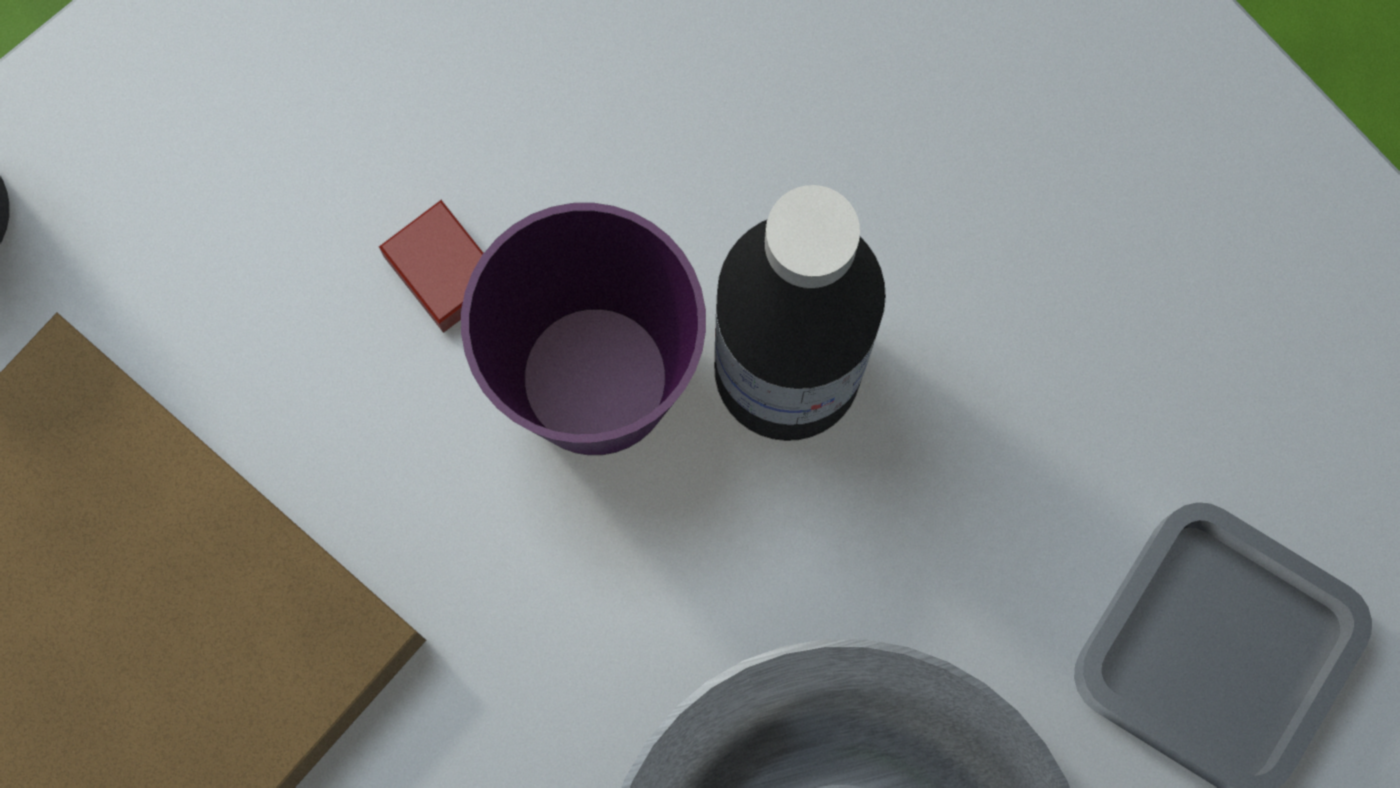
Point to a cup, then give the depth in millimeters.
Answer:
(584, 325), 1061 millimeters

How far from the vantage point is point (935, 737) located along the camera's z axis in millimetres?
1021

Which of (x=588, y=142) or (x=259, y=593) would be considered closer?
(x=259, y=593)

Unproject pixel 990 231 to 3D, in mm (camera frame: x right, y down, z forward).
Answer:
(119, -67, 1073)

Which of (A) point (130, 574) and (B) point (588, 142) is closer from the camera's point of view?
(A) point (130, 574)

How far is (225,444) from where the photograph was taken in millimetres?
1056

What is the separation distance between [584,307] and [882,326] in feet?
0.399

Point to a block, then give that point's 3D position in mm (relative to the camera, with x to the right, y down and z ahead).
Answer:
(434,262), at (-107, -53, 1049)

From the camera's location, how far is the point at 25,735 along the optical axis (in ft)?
3.274

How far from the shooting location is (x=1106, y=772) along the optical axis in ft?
3.389

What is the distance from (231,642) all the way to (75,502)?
3.26 inches

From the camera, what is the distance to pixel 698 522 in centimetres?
105.1

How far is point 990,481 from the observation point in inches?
41.49

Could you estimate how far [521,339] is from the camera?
1039 millimetres

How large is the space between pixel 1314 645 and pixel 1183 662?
53 mm

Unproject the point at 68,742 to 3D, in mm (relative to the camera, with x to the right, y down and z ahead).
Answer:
(-241, 133, 997)

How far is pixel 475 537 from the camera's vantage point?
104.9 cm

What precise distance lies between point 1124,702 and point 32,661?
0.422m
